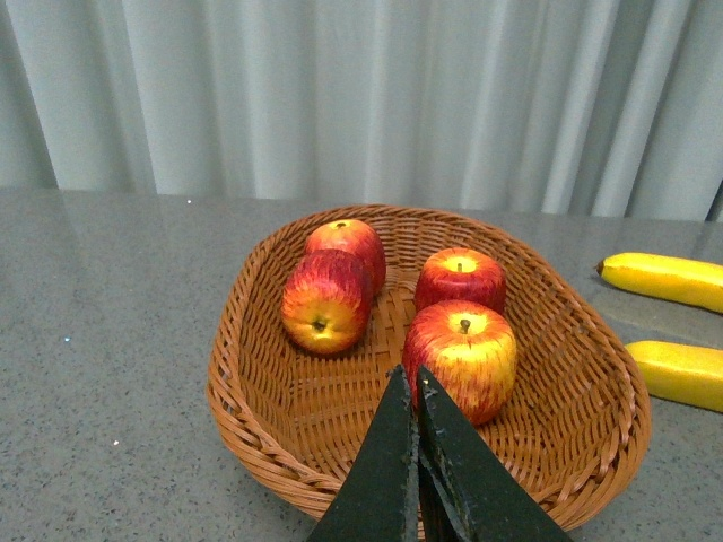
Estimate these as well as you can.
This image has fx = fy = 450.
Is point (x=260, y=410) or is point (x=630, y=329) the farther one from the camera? point (x=630, y=329)
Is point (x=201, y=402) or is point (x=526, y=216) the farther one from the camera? point (x=526, y=216)
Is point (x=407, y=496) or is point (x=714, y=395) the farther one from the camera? point (x=714, y=395)
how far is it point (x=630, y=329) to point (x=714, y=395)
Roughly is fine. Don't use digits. one hundred one millimetres
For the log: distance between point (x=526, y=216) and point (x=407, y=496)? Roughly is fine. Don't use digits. six hundred thirty-two millimetres
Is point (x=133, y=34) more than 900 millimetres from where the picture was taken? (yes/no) no
